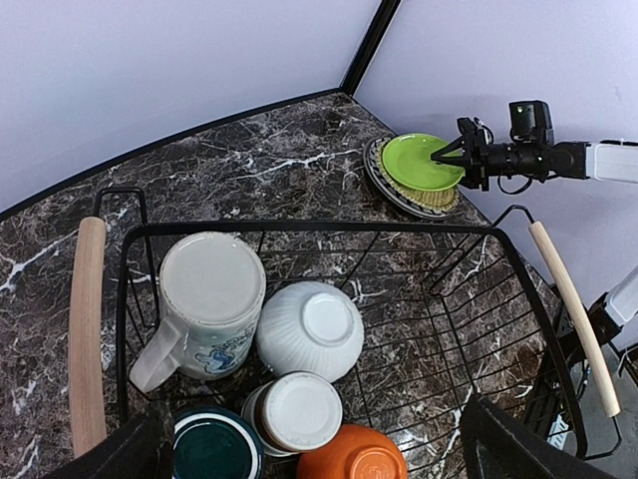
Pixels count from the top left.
What depth would a depth sensor at the camera report for the spot at <375, 379> in centimeters? Answer in a sentence.
The camera sees the spot at <375, 379> at a depth of 39.3 cm.
The spot at <317, 399> and the spot at <127, 220>: distance in centimeters? Answer in a sentence.
The segment joining the spot at <317, 399> and the spot at <127, 220> has a length of 32.6 cm.
Which has more distance from the camera: the spot at <127, 220> or the spot at <317, 399>? Answer in a sentence.
Checking the spot at <317, 399> against the spot at <127, 220>, the farther from the camera turns out to be the spot at <127, 220>.
